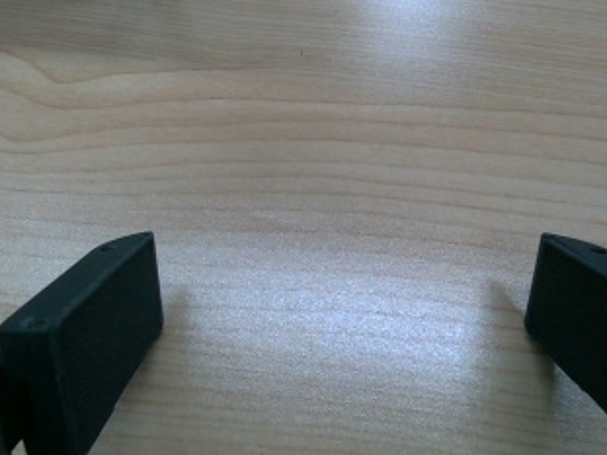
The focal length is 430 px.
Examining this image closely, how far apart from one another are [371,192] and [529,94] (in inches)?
2.54

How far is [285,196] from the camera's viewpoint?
0.12 metres

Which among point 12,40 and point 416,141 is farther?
point 12,40

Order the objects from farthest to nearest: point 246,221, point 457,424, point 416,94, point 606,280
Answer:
point 416,94 → point 246,221 → point 457,424 → point 606,280

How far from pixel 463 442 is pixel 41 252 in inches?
4.32

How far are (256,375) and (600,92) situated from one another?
0.14 m

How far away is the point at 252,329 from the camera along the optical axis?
0.326 ft

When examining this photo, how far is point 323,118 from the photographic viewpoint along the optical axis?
0.13 meters

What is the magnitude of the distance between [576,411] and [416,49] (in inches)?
4.53

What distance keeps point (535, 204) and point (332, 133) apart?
6.0cm

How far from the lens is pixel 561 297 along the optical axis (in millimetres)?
78

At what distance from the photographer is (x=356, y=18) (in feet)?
0.50

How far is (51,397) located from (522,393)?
0.295 feet

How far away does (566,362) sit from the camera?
0.253ft

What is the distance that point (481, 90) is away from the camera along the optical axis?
134mm

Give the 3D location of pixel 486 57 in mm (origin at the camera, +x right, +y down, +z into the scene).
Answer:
(62, -57, 142)

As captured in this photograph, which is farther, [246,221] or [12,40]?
[12,40]

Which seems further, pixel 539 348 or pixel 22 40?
pixel 22 40

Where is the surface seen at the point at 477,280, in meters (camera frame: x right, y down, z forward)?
(0.043, 0.013, 0.105)

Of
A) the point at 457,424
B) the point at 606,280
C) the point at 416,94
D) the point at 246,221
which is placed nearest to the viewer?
the point at 606,280

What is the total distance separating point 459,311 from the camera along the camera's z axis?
0.331ft

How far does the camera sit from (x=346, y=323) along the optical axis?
0.10 meters

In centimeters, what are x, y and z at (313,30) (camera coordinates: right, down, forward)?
(0.3, -6.9, 14.8)
